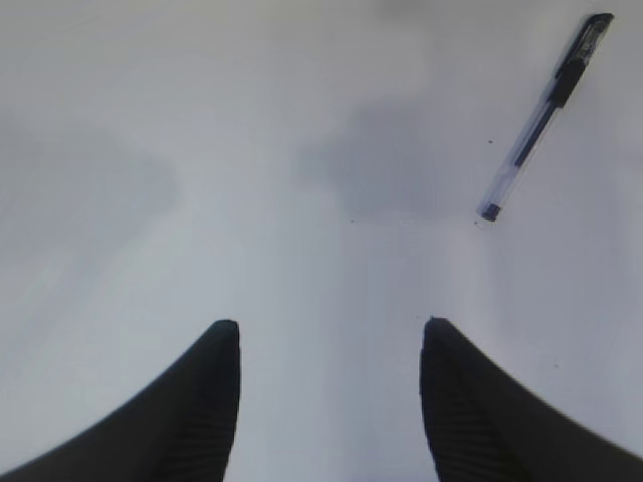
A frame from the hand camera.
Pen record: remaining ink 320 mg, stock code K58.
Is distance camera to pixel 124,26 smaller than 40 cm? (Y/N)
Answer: Y.
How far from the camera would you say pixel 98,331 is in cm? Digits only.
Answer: 26.9
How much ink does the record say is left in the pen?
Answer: The record says 320 mg of ink is left in the pen.
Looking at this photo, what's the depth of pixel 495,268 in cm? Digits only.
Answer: 30.2
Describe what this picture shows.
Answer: A clear pen with a black cap lies on a plain whitish surface, with two dark gripper fingers reaching in from the bottom of the view.
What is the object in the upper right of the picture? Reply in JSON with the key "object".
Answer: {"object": "pen"}
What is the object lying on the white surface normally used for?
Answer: It is normally used for writing or drawing on paper.
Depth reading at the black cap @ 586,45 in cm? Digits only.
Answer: 30.7
